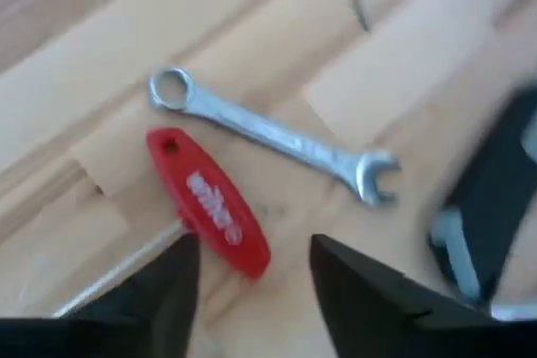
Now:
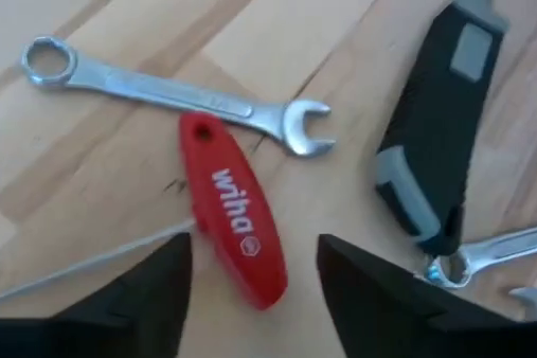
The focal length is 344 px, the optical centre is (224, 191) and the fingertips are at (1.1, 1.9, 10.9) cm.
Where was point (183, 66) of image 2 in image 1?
[283, 103]
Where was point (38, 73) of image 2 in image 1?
[161, 98]
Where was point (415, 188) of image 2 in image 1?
[463, 244]
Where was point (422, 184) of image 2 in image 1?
[468, 243]
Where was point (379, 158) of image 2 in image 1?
[438, 216]
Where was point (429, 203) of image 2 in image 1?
[471, 260]
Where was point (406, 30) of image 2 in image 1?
[486, 96]
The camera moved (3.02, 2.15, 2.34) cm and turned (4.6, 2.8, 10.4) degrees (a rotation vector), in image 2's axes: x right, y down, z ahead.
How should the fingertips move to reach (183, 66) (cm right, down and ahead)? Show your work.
In image 1: (283, 103)
Lens distortion: small
Corrected for the turn = (283, 103) rotated by (-4.6, -2.8, -10.4) degrees = (251, 125)
Shift in x = 251 - 183 = 68 px
Pixels from centre = 251 - 224 = 27 px
Depth = (focal length * move right - pixels from centre * move ahead) / shift = (344 * 3.02 - 27 * 2.34) / 68 = (1038.88 - 63.18) / 68 = 975.7 / 68 = 14.3 cm
Right of the camera = (x - centre x) * depth / focal length = (183 - 224) * 14.3 / 344 = -1.7 cm
Down from the camera = (y - centre y) * depth / focal length = (66 - 191) * 14.3 / 344 = -5.2 cm
From the fingertips = (right, down, depth) - fingertips = (-1.7, -5.2, 14.3) - (1.1, 1.9, 10.9) = (-2.8, -7.1, 3.4) cm
Between the fingers? no
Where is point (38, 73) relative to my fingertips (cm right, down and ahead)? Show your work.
In image 1: (161, 98)
Lens distortion: small
Corrected for the turn = (161, 98) rotated by (-4.6, -2.8, -10.4) degrees = (131, 140)
Shift in x = 131 - 38 = 93 px
Pixels from centre = 131 - 224 = -93 px
Depth = (focal length * move right - pixels from centre * move ahead) / shift = (344 * 3.02 - (-93) * 2.34) / 93 = (1038.88 - (-217.62)) / 93 = 1256.5 / 93 = 13.5 cm
Right of the camera = (x - centre x) * depth / focal length = (38 - 224) * 13.5 / 344 = -7.3 cm
Down from the camera = (y - centre y) * depth / focal length = (73 - 191) * 13.5 / 344 = -4.6 cm
From the fingertips = (right, down, depth) - fingertips = (-7.3, -4.6, 13.5) - (1.1, 1.9, 10.9) = (-8.4, -6.5, 2.6) cm
Between the fingers? no
